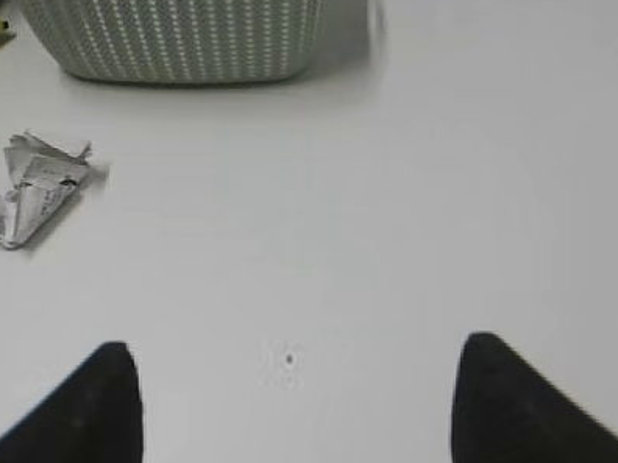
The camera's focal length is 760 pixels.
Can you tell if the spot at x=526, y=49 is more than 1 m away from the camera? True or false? false
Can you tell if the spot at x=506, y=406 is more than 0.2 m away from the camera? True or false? false
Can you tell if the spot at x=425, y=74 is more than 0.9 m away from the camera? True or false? false
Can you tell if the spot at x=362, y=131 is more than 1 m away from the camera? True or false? false
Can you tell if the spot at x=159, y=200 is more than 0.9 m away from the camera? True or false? false
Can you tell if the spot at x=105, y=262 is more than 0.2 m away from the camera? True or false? true
